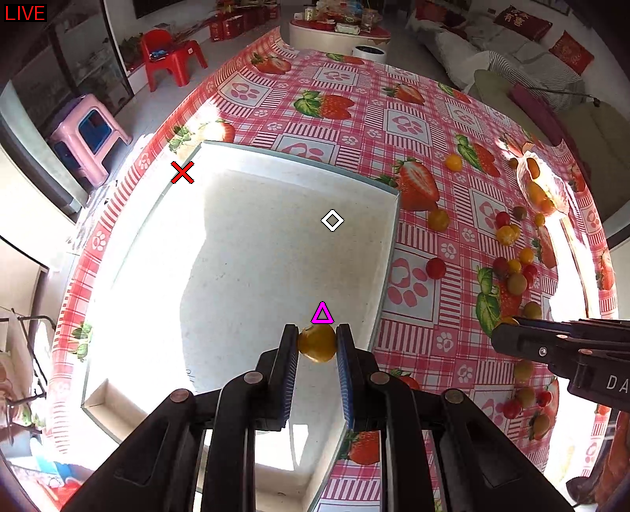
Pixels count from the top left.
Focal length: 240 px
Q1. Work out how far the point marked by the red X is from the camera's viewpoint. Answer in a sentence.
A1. The z-distance from the camera to the point marked by the red X is 19.9 centimeters.

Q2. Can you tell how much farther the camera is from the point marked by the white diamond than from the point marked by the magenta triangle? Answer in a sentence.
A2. The additional distance from the camera to the point marked by the white diamond, beyond the point marked by the magenta triangle, is 3.2 centimeters.

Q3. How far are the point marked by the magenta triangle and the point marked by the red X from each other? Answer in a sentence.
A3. As the crow flies, the point marked by the magenta triangle to the point marked by the red X is 18.8 centimeters.

